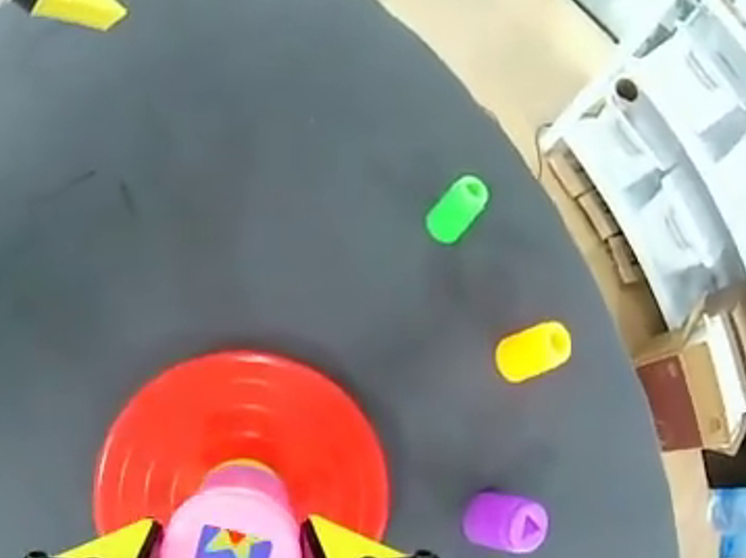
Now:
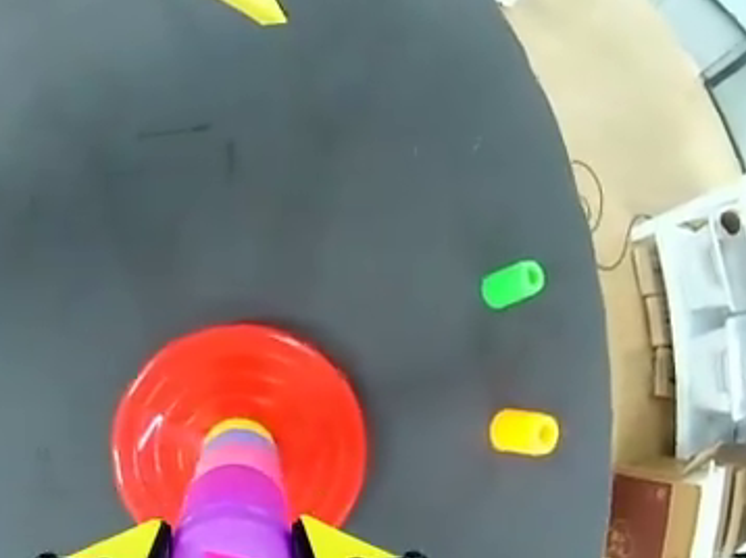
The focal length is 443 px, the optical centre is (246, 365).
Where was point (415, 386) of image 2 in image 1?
[402, 351]
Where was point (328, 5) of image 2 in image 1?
[173, 20]
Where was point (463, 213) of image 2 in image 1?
[378, 162]
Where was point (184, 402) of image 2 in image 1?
[162, 462]
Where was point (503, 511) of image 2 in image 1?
[544, 442]
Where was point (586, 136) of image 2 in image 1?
[465, 73]
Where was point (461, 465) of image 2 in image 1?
[483, 413]
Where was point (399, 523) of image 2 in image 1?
[444, 501]
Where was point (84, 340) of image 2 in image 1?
[37, 433]
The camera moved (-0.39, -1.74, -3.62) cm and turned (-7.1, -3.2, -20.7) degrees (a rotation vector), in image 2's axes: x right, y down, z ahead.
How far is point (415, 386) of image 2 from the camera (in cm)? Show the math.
Same point in image 1: (402, 351)
Lens distortion: too large to triangulate
Estimated depth ≈ 29.9 cm
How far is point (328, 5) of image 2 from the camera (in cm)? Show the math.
Same point in image 1: (173, 20)
Lens distortion: too large to triangulate
Estimated depth ≈ 31.4 cm
